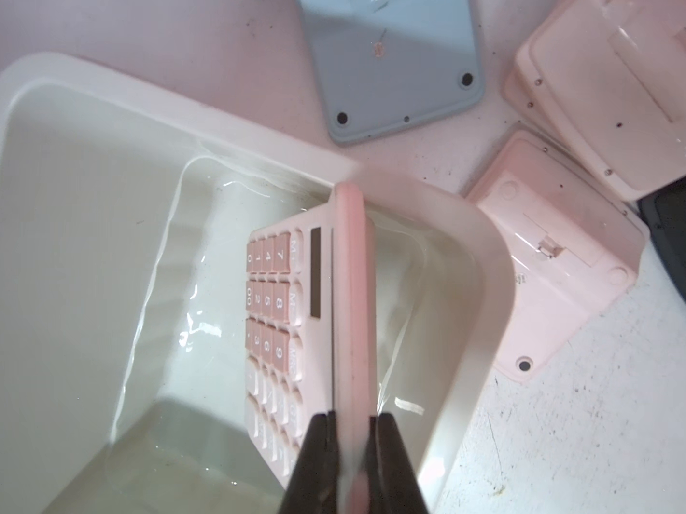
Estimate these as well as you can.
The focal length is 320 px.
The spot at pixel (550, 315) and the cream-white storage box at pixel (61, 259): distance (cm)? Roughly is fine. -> The vector from the spot at pixel (550, 315) to the cream-white storage box at pixel (61, 259) has a length of 31 cm.
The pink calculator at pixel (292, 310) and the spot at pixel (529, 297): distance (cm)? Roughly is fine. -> The vector from the pink calculator at pixel (292, 310) to the spot at pixel (529, 297) has a length of 18 cm.
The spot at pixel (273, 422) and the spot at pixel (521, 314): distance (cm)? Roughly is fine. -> The vector from the spot at pixel (273, 422) to the spot at pixel (521, 314) has a length of 19 cm.
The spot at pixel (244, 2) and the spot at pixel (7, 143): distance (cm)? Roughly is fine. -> The vector from the spot at pixel (244, 2) to the spot at pixel (7, 143) has a length of 19 cm.
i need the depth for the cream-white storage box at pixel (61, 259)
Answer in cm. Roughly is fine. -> The cream-white storage box at pixel (61, 259) is at a depth of 19 cm.
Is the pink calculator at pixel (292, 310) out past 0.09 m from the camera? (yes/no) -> yes
